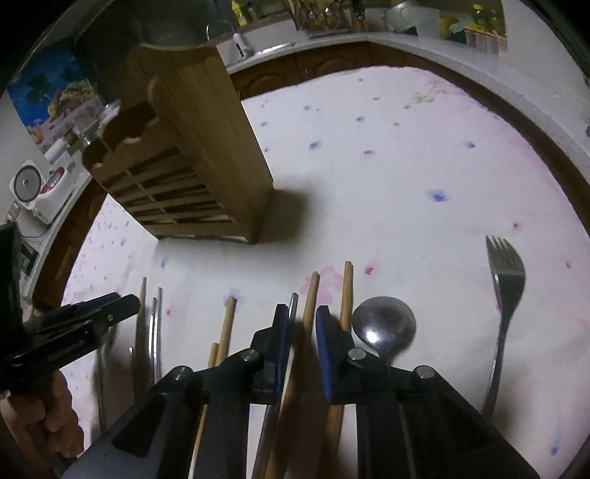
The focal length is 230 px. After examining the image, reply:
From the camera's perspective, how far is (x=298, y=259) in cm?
15.4

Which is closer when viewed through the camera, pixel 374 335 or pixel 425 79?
pixel 374 335

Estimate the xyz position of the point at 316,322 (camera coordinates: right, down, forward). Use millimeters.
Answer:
(8, 34, 109)

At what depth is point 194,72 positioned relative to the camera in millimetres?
88

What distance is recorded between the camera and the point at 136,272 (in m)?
0.20

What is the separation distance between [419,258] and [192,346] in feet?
0.54

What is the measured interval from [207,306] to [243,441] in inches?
4.97

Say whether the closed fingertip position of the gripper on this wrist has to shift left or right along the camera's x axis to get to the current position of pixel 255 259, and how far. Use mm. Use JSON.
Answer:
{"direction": "left", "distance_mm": 33}

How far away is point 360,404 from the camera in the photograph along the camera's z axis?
0.176 feet

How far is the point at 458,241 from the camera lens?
4.88 inches

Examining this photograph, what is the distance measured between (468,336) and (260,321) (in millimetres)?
126

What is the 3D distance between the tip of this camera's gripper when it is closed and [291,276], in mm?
29

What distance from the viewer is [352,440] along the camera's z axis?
3.34 inches

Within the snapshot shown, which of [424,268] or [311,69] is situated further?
[311,69]

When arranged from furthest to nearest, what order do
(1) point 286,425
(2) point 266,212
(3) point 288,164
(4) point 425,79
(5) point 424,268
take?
1. (4) point 425,79
2. (3) point 288,164
3. (2) point 266,212
4. (5) point 424,268
5. (1) point 286,425

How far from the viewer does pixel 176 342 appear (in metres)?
0.14

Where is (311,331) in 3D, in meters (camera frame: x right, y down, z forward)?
(0.007, 0.045, 0.125)

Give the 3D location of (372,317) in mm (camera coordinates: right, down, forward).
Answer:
(40, 36, 118)

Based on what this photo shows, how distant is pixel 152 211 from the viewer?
173 millimetres

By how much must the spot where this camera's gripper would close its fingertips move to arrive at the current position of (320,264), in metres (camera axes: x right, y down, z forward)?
(0.012, -0.029, 0.018)

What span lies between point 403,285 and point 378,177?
97mm

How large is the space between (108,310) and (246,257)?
128mm

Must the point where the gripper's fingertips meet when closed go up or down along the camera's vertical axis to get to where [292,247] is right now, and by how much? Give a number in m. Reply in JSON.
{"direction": "up", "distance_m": 0.040}

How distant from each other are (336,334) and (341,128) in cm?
22.9

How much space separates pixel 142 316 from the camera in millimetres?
168

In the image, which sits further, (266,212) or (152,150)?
(266,212)

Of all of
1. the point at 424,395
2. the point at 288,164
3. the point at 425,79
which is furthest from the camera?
the point at 425,79
